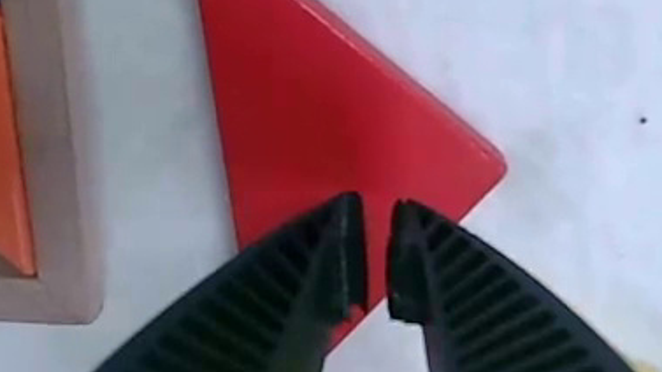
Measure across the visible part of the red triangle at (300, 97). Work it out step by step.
True span ≈ 3.5 cm
Edge pixels: (228, 185), (354, 32)
Apparent span = √((354 - 228)² + (185 - 32)²) = 198 px
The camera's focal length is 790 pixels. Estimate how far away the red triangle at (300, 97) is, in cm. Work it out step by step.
Distance from the camera = focal length × true span / apparent span = 790 × 3.5 / 198 = 14.0 cm
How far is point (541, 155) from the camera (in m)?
0.145
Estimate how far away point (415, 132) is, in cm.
13.4
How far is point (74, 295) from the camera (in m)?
0.146
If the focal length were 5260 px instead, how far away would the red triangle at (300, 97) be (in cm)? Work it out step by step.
Distance from the camera = focal length × true span / apparent span = 5260 × 3.5 / 198 = 93.0 cm
